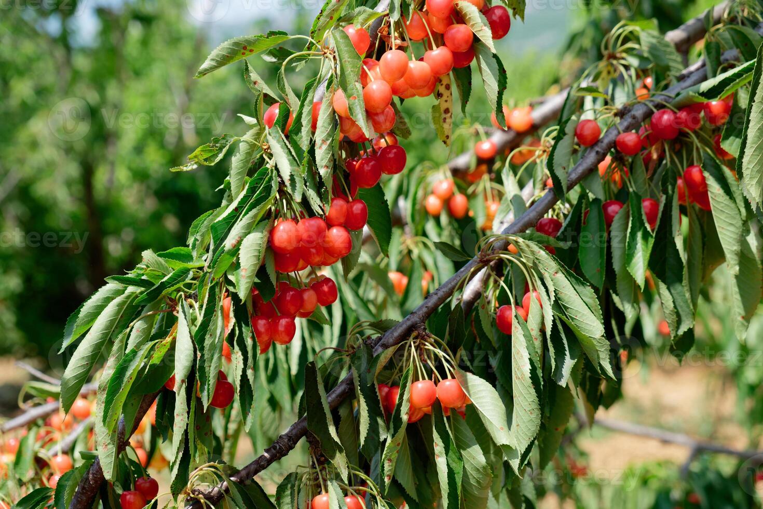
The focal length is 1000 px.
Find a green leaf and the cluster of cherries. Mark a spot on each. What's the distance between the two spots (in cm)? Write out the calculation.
Green leaf: pixel (93, 347), depth ≈ 70.7 cm
Cluster of cherries: pixel (425, 398), depth ≈ 71.6 cm
Gap across the image ≈ 23.8 cm
Depth gap = 71.6 − 70.7 = 0.9 cm
Total distance = √(gap across the image² + depth gap²) = √(23.8² + 0.9²) = 23.8 cm
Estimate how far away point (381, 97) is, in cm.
67.8
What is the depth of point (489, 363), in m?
0.81
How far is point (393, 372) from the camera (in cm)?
77.0
